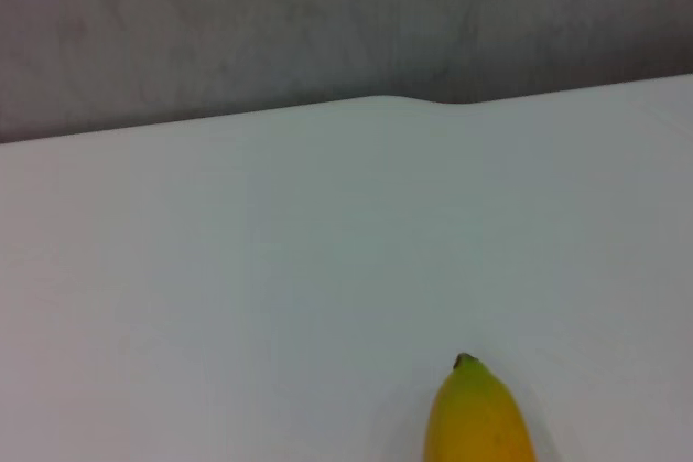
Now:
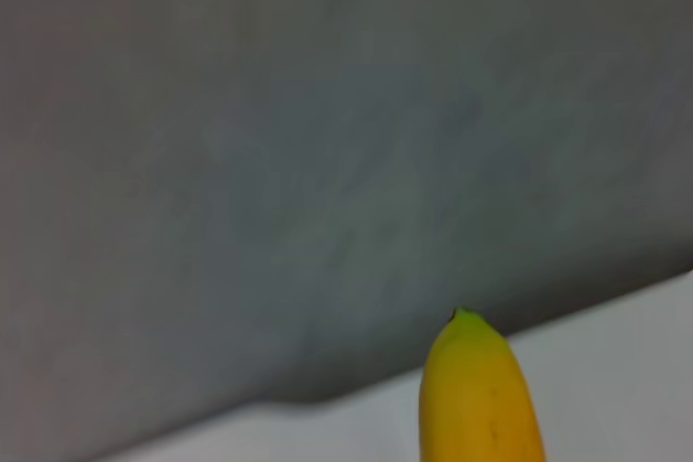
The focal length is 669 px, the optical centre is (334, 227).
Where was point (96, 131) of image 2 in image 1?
out of view
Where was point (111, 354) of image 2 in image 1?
[231, 16]
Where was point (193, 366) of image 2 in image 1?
[315, 57]
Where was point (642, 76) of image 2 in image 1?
out of view
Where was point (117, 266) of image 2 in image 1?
out of view
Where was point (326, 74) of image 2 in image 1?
out of view
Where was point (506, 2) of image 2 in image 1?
out of view
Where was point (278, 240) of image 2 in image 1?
out of view
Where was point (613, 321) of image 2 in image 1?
out of view
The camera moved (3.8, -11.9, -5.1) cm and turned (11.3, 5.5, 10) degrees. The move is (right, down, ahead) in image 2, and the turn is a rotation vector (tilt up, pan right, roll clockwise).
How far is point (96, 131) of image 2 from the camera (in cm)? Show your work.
Same point in image 1: out of view, so can't triangulate
Depth by eye: about 38.2 cm
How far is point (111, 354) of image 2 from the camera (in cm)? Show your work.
Same point in image 1: (231, 16)
Lens distortion: small
Without the rotation = (231, 16) rotated by (-11.3, -5.5, -10) degrees = (146, 177)
Disparity in y = 177 - 354 = -177 px
Pixels from centre = 177 - 227 = -50 px
Depth = (focal length * move down - pixels from centre * move ahead) / disparity = (669 * (-11.9) - (-50) * (-5.1)) / (-177) = (-7961.1 - 255) / (-177) = -8216.1 / (-177) = 46.4 cm
